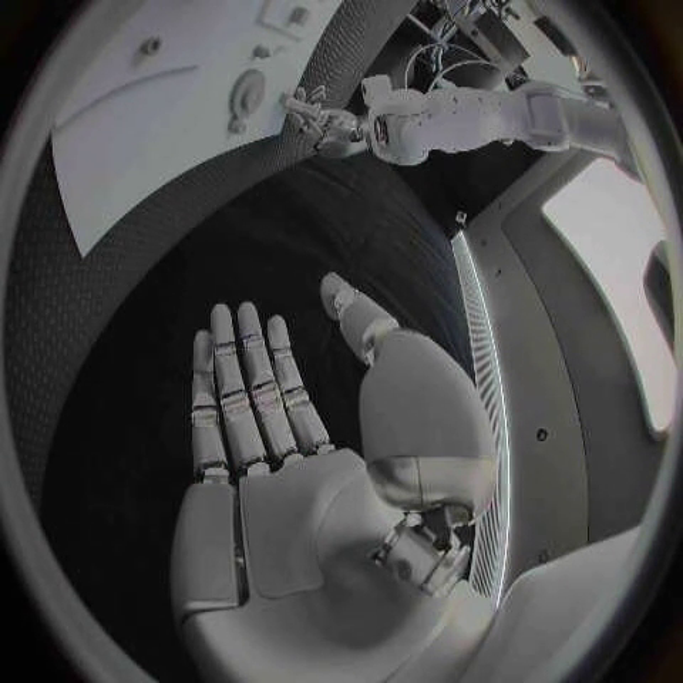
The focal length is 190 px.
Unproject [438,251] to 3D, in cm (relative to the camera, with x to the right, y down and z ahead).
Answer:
(110.9, -78.3, 179.9)

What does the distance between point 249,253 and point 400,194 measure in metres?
1.740

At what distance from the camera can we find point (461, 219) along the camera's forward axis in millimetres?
2127

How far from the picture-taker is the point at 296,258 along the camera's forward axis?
785 mm

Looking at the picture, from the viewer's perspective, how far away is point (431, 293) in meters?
1.374

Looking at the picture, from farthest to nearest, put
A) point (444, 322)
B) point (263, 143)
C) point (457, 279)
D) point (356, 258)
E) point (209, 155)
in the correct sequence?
point (457, 279) > point (444, 322) > point (356, 258) > point (263, 143) > point (209, 155)

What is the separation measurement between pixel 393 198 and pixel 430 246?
52.8 cm

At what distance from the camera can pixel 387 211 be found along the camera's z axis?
4.584ft

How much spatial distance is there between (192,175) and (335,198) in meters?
1.046

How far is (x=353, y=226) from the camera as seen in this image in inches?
42.21

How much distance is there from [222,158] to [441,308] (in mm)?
1577

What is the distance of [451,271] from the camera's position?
6.105 feet

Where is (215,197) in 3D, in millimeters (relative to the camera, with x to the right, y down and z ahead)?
(-216, -208, 265)

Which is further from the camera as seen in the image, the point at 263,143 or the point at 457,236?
the point at 457,236

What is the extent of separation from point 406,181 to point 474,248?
3.649ft

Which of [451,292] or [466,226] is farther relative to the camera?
[466,226]

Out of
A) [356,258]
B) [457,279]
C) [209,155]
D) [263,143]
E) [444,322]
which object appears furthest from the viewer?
[457,279]

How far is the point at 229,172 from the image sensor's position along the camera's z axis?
0.259 meters

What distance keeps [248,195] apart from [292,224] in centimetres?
24.1

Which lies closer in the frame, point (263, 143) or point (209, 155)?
point (209, 155)

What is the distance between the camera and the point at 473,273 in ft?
6.088

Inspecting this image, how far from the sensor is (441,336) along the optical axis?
1.267m

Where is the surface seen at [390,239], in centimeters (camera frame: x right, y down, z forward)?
(39.0, -58.6, 126.4)
